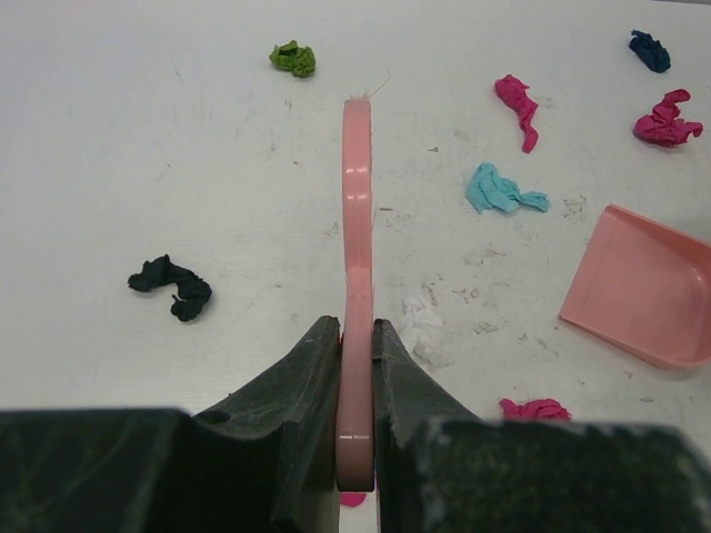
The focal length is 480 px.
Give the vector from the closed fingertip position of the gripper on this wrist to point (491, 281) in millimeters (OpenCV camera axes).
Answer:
(121, -5, 277)

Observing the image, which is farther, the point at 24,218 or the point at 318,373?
the point at 24,218

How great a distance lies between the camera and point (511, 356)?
0.40 meters

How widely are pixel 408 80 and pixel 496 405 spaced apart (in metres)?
0.36

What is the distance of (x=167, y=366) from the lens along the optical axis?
1.201 ft

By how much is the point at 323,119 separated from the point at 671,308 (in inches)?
15.01

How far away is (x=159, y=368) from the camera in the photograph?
14.37 inches

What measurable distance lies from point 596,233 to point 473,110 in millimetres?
185

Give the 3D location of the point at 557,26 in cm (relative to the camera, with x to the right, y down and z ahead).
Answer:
(26.0, -30.9, 60.7)

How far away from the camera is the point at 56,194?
1.391 feet

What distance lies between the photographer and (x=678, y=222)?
1.572 feet

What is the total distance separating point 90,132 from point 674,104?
60.8 cm

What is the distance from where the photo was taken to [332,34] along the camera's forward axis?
1.813 ft

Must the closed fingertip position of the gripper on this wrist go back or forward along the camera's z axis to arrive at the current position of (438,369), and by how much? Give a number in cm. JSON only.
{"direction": "forward", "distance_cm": 23.5}

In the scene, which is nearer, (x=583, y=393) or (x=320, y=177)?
(x=583, y=393)

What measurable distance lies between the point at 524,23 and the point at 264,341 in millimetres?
515

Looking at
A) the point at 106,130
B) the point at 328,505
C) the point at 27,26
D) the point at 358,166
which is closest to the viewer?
the point at 328,505

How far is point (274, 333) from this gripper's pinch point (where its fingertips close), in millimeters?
248

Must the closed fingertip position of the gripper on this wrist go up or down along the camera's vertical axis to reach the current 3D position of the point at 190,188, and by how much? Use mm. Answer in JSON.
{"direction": "up", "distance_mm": 89}

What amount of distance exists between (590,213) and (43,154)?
1.706 feet

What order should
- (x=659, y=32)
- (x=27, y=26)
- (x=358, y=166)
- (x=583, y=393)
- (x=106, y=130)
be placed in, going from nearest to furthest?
(x=358, y=166) → (x=583, y=393) → (x=106, y=130) → (x=27, y=26) → (x=659, y=32)

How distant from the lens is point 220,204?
0.43m

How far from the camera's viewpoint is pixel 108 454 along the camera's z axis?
0.03 meters

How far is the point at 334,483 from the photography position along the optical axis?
3.82 inches

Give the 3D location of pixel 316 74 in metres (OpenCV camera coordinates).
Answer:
(-0.042, -0.206, 0.521)

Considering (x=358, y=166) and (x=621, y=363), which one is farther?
(x=621, y=363)

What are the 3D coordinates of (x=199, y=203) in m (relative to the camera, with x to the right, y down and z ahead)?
(-0.138, -0.056, 0.434)
